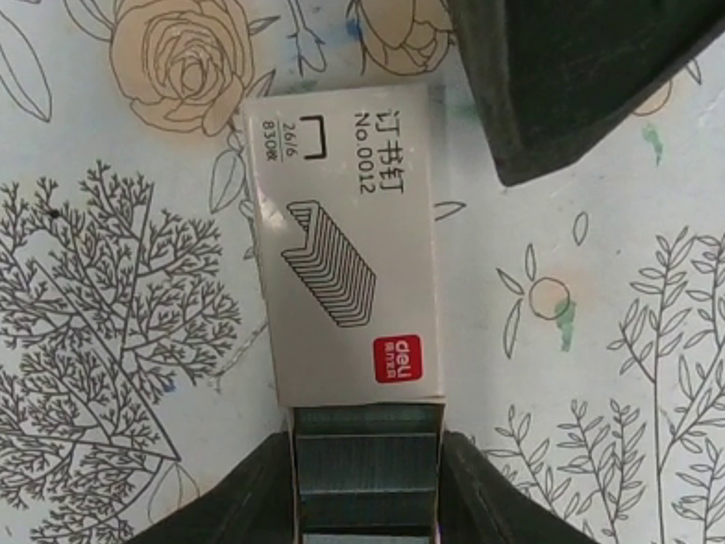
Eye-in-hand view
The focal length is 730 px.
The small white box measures 3 cm across.
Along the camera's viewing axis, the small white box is 12 cm out.
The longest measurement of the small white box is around 5 cm.
